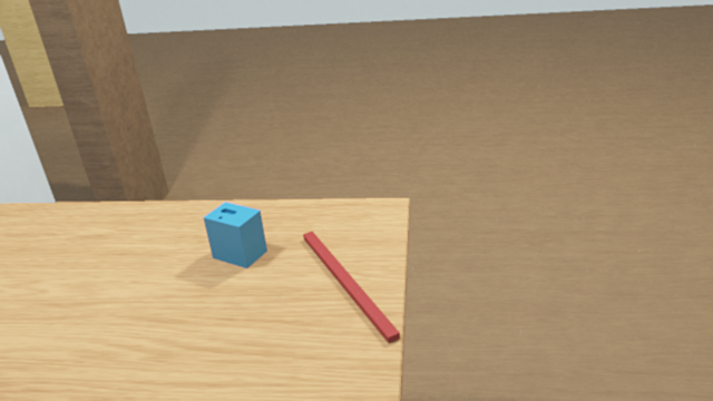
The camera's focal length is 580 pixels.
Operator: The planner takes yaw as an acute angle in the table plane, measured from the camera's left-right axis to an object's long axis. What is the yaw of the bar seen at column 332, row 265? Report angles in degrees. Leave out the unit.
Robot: 63
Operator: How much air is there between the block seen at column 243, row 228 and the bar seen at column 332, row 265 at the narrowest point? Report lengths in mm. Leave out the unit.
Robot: 61
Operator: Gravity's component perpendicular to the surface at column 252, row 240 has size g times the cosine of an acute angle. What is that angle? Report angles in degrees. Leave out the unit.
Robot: 90
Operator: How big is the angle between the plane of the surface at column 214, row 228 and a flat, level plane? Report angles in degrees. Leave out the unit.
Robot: 90
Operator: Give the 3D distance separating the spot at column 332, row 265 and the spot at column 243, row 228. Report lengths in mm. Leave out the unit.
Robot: 140
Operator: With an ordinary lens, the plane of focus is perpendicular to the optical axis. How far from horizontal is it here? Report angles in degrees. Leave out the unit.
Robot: 61
